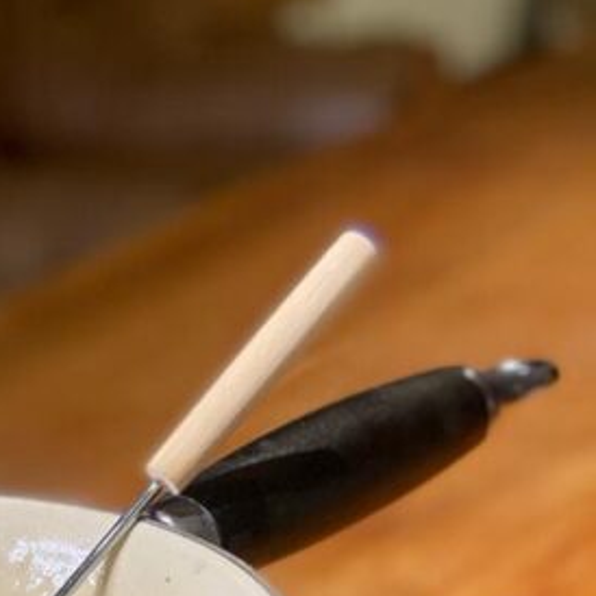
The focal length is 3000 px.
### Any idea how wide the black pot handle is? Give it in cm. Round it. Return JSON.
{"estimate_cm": 3}

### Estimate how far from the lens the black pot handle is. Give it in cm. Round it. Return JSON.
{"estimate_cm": 83}

